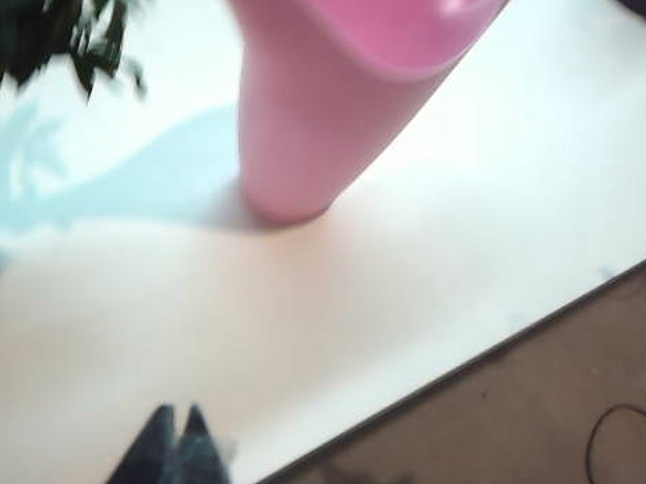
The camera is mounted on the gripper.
The can at (x=342, y=78), relative to the gripper: left side or right side?
a. left
b. right
b
Advance the TCP 22 cm along its approach direction: would it remain short of the can at (x=342, y=78)?
a. No
b. Yes
b
